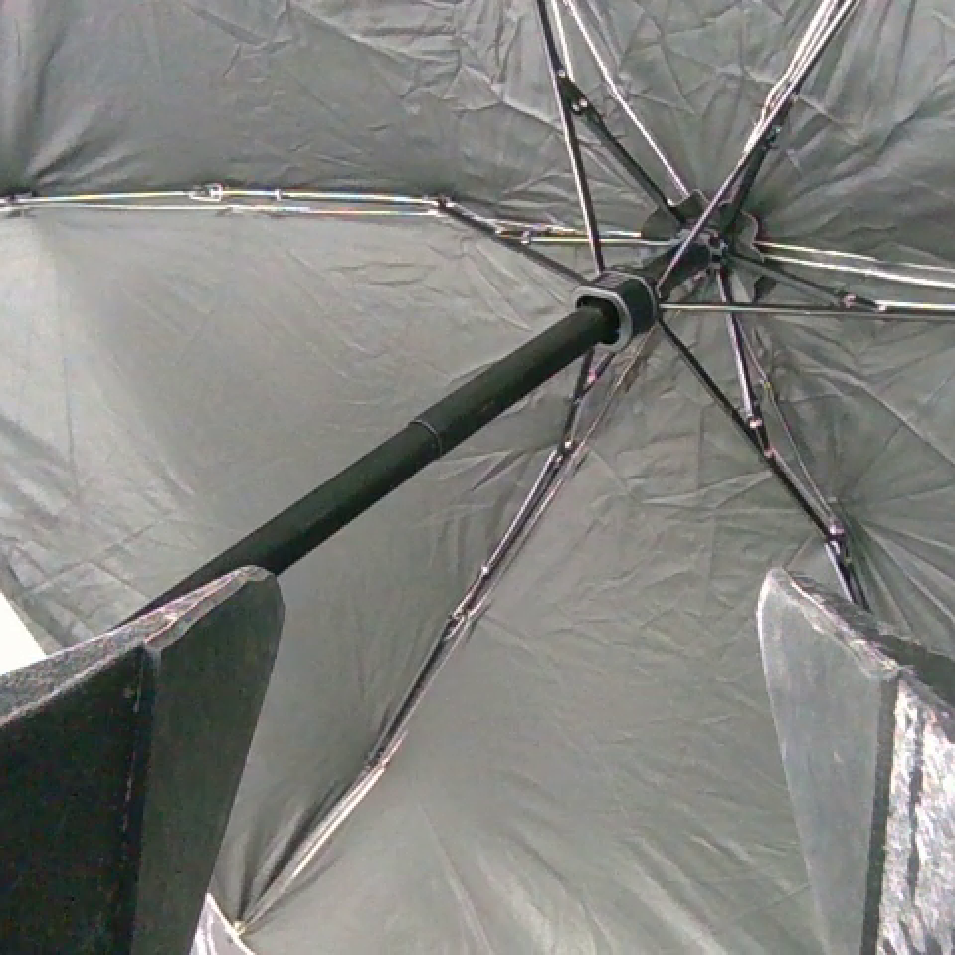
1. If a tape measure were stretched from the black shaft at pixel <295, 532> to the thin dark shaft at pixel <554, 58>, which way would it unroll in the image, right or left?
right
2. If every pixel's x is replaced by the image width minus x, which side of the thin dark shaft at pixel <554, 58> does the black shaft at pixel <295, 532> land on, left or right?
right
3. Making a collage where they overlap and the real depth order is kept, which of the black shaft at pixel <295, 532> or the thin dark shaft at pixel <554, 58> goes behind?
the thin dark shaft
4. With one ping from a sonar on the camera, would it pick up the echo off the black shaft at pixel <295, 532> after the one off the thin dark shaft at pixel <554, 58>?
no
